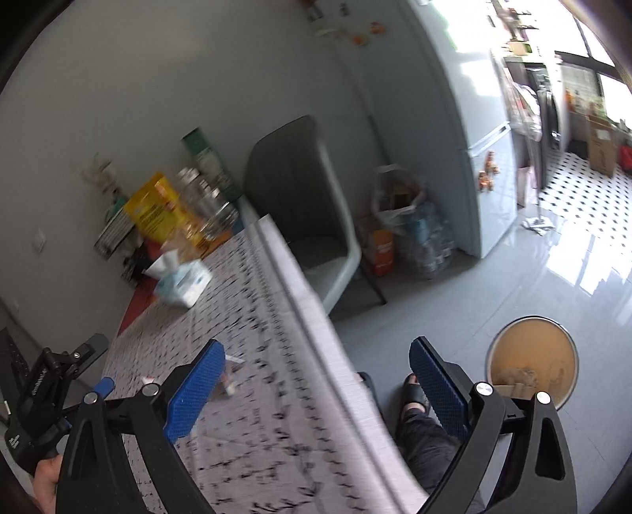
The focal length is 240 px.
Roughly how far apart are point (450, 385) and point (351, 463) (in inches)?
5.22

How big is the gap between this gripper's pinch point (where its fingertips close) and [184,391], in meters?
0.076

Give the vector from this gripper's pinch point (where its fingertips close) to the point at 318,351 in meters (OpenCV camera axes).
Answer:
(0.002, 0.047, 0.117)

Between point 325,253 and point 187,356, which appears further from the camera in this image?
point 325,253

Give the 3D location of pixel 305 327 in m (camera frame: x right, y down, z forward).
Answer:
(-0.012, 0.065, 0.276)

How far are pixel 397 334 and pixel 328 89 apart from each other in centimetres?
115.3

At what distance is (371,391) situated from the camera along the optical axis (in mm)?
815

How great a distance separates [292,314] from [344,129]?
3.409 feet

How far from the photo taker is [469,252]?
3.437ft

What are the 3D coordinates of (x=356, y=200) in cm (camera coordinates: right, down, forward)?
(21.1, -37.1, 121.7)

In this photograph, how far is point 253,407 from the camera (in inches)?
8.75

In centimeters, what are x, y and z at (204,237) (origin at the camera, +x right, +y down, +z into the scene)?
(-34.3, -10.6, 68.9)

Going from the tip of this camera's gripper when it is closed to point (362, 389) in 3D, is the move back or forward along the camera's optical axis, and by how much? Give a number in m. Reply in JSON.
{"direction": "forward", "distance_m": 0.085}

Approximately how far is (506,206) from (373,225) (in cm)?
73.5

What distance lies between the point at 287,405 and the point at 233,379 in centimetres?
9.0

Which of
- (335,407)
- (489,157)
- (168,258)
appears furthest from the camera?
(489,157)

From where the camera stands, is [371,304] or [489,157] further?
[371,304]

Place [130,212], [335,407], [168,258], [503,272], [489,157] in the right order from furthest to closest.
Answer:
[503,272]
[489,157]
[130,212]
[168,258]
[335,407]

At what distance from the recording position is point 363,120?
1.014 metres

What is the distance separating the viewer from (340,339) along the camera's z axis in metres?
1.110

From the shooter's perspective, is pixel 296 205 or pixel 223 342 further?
pixel 296 205

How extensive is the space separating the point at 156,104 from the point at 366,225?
116.0 centimetres

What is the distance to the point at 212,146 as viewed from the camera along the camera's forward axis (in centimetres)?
86.3

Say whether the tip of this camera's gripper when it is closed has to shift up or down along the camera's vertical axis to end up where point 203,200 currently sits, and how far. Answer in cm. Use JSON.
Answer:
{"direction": "up", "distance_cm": 24.1}

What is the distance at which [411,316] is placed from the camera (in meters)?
1.016

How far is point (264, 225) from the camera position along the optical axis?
56.7 centimetres

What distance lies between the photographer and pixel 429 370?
89 mm
